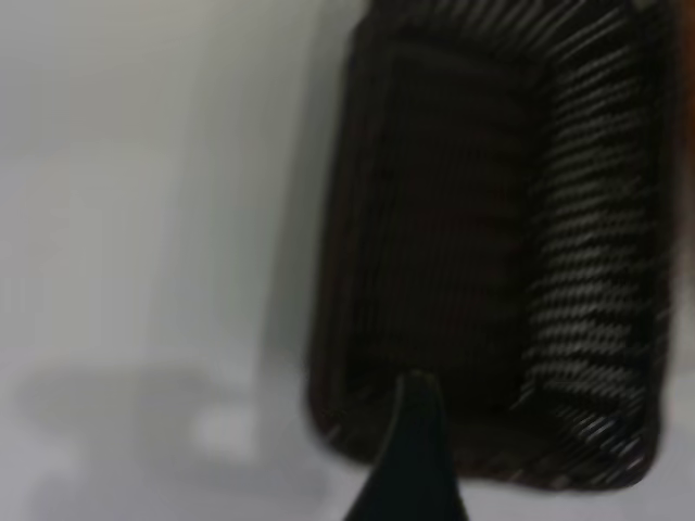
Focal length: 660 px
point <293, 485> camera distance: 38.6cm
which farther the black basket seen at <490, 239> vs point <115, 457>: the black basket seen at <490, 239>
line length the black basket seen at <490, 239> to point <514, 105>: 9.6cm
depth reading for point <164, 264>: 39.1cm
depth at point <143, 485>: 36.5cm
true distance point <29, 282> to point <143, 485>: 12.8cm
